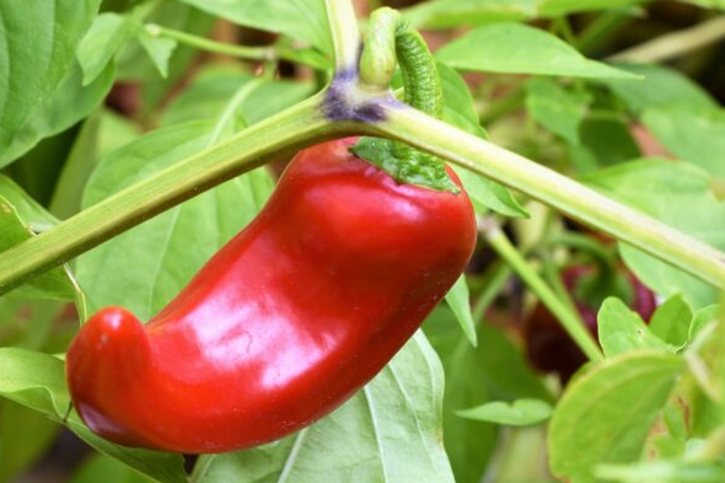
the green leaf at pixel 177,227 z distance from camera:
411 mm.
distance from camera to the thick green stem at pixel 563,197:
323 mm.
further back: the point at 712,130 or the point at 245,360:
The point at 712,130.
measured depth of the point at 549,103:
492 mm.
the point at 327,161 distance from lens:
356 mm.
